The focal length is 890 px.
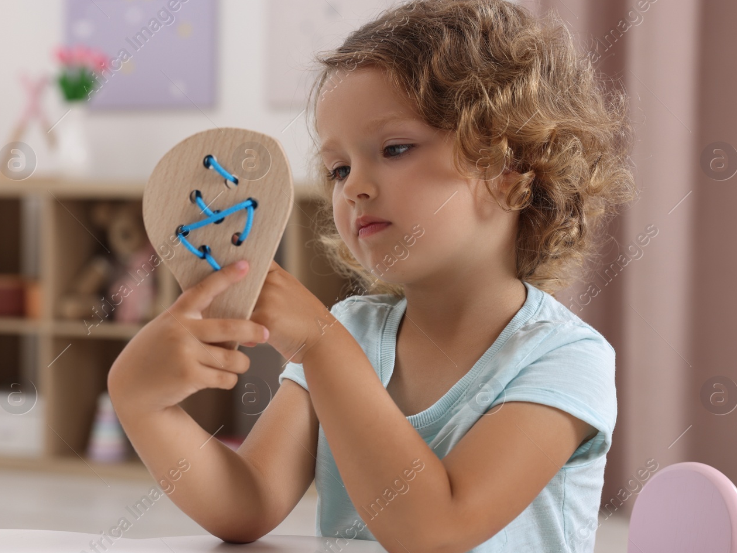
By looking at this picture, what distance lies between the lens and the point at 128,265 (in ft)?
8.27

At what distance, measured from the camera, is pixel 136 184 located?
7.74 ft

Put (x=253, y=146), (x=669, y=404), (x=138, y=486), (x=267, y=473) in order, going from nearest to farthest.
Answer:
(x=253, y=146) < (x=267, y=473) < (x=669, y=404) < (x=138, y=486)

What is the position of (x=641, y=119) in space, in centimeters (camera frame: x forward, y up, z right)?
(195, 34, 60)

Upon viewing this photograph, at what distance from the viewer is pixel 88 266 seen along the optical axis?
8.49ft

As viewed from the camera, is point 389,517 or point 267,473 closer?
point 389,517

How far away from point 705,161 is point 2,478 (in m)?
1.96

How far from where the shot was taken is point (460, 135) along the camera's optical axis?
27.6 inches

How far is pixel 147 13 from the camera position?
8.96ft

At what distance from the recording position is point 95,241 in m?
2.63

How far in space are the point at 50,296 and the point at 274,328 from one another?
208 cm

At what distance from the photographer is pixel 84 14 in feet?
9.24

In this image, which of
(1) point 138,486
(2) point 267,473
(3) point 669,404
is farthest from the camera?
(1) point 138,486

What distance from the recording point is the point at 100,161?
2825 mm

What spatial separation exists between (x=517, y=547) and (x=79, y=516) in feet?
5.07

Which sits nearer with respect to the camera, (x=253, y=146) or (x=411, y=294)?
(x=253, y=146)

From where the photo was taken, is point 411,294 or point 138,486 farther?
point 138,486

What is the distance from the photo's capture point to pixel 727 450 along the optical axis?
204 cm

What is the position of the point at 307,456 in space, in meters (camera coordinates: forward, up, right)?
(0.75, -0.15, -0.05)

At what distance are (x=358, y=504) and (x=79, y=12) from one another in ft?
8.60

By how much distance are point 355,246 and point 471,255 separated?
0.34 feet

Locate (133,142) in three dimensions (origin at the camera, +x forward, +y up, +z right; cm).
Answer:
(278, 42, -74)

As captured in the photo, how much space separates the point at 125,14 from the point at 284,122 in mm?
643
